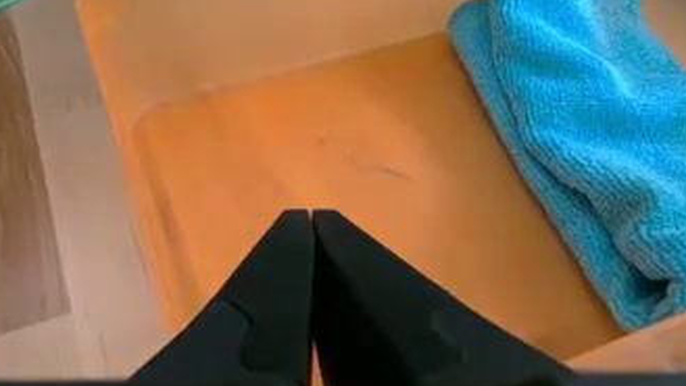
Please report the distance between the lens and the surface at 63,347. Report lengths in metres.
0.217 m

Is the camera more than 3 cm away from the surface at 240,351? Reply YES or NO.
YES

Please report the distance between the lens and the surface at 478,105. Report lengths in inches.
11.9 in

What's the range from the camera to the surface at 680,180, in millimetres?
253 mm

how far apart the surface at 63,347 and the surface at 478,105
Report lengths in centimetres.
19.4 cm

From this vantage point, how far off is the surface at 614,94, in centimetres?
26.8 cm

